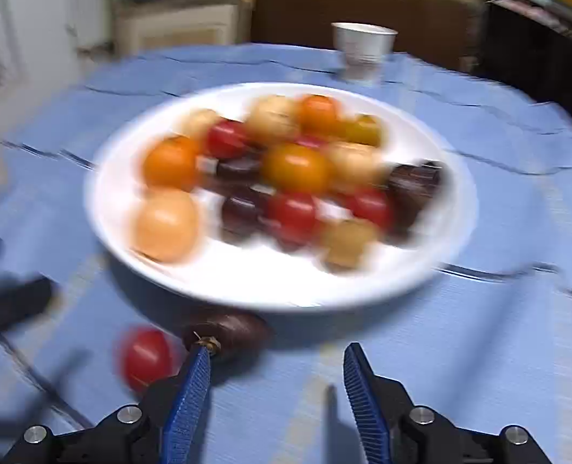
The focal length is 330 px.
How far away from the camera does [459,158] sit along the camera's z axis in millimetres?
290

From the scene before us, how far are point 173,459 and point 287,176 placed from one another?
6.34 inches

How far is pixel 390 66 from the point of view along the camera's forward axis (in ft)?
1.577

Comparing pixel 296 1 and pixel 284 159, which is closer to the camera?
pixel 284 159

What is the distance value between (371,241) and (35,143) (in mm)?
414

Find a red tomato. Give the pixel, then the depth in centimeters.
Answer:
(147,359), 12.4 centimeters

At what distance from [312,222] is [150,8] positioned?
1536mm

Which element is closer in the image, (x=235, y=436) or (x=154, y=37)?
(x=235, y=436)

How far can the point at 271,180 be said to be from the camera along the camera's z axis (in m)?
0.204

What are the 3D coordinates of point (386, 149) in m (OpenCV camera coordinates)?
(0.084, -0.071, 0.266)

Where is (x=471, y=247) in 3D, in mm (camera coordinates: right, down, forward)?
(127, 8, 204)

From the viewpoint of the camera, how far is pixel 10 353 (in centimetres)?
14.0

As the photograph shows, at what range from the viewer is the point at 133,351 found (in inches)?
4.93

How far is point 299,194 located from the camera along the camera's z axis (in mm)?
183

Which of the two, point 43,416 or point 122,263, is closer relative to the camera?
point 43,416

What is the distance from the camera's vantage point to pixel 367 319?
16.7 centimetres

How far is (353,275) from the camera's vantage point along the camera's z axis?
0.174 m

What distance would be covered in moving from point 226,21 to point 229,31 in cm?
4.8
